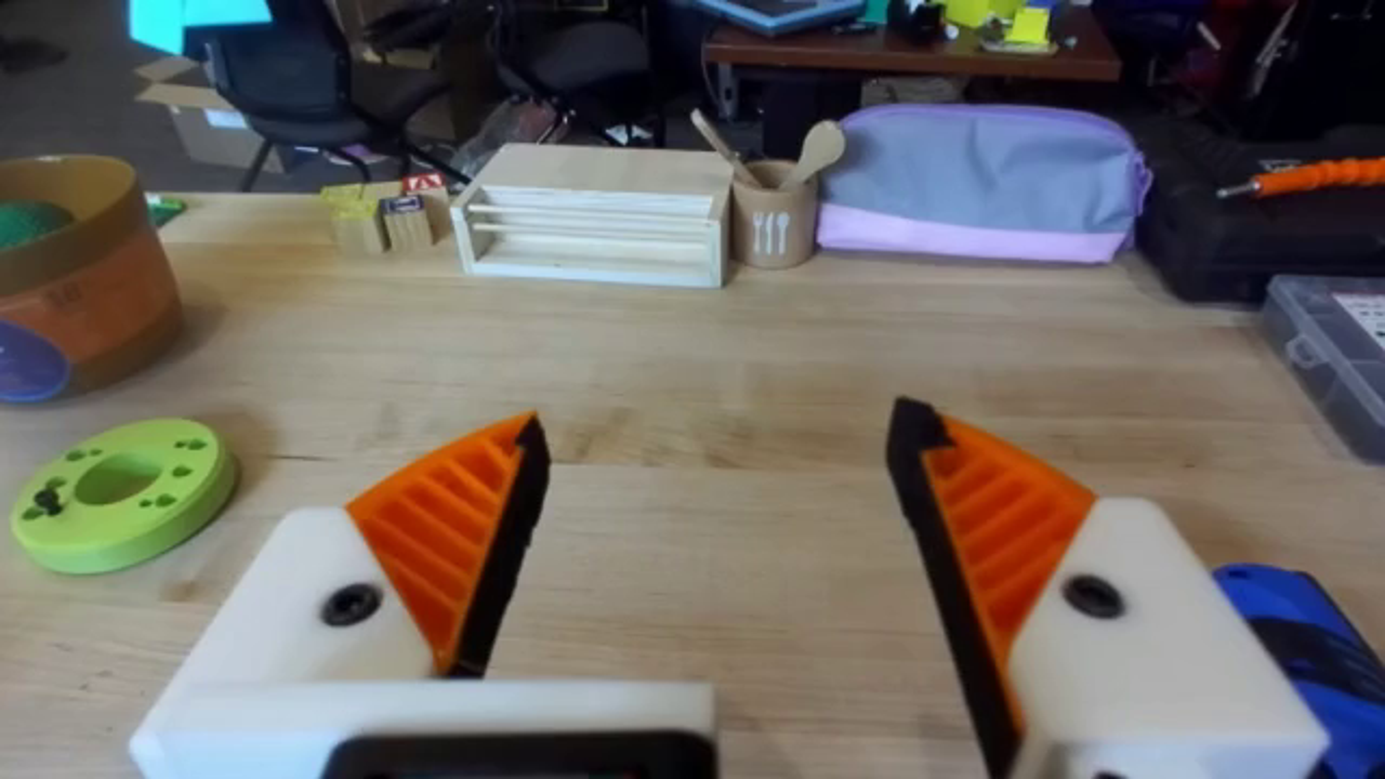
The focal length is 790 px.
Which one is farther, camera-wise: the lime-green disc at (133, 490) or the pale wooden box at (574, 213)?

the pale wooden box

How far does the small black screw at (353, 602) lie from the point of view of this shot? Answer in meters.

I'd say 0.121 meters.

